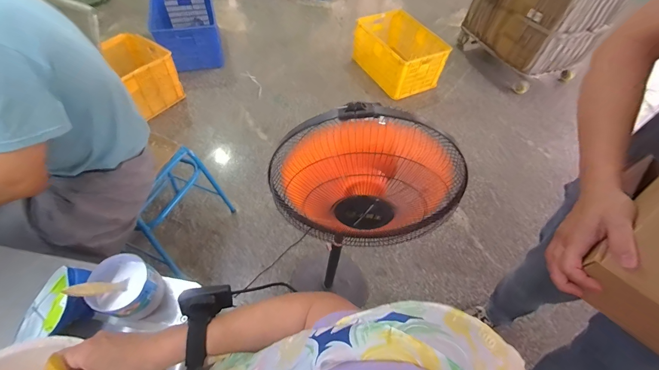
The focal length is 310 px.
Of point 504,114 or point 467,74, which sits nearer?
point 504,114

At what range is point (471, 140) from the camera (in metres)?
2.02

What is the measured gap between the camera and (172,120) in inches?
77.15

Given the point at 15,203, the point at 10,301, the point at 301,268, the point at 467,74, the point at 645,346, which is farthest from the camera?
the point at 467,74

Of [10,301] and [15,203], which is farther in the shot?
[15,203]

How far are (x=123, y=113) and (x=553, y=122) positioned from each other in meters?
2.61

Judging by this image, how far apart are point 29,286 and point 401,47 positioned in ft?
8.68

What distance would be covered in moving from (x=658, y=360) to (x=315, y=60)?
260.9 cm

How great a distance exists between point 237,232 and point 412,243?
0.88 meters

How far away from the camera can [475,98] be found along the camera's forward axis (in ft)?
7.79

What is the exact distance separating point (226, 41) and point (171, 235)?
1.79m

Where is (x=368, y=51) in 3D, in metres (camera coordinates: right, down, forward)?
(0.294, -1.011, 2.347)

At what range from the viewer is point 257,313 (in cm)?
40.3

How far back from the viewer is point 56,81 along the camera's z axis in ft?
2.16

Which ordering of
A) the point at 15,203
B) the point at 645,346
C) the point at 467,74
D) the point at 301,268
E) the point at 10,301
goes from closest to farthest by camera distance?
the point at 10,301, the point at 645,346, the point at 15,203, the point at 301,268, the point at 467,74

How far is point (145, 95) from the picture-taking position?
187.0cm

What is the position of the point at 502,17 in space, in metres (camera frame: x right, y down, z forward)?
(1.306, -1.264, 2.348)

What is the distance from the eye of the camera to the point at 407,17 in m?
2.49

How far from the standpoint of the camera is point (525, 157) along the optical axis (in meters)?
2.05

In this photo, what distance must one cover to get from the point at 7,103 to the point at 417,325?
849 mm

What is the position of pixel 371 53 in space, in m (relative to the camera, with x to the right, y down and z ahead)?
(0.312, -0.986, 2.319)

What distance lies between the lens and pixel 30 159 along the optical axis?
26.63 inches
